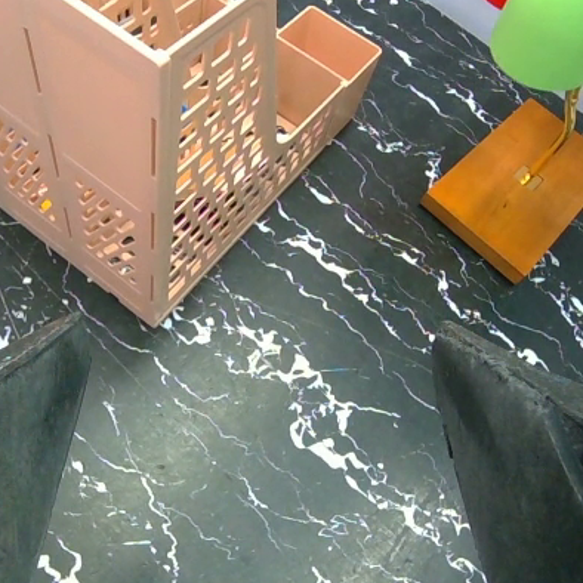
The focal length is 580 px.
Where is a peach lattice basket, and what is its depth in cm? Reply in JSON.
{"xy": [129, 107], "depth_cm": 26.0}
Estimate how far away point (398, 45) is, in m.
0.68
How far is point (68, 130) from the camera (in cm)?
31.4
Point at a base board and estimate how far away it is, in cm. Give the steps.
Position in the image: (509, 221)
Opposite edges: (475, 147), (567, 224)
Apparent size = sqrt((567 - 475)^2 + (224 - 147)^2) = 120 px
Real size: about 11.7 cm
Depth = focal length * real size / apparent size = 580 * 11.7 / 120 = 56.5 cm
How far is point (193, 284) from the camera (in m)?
0.48
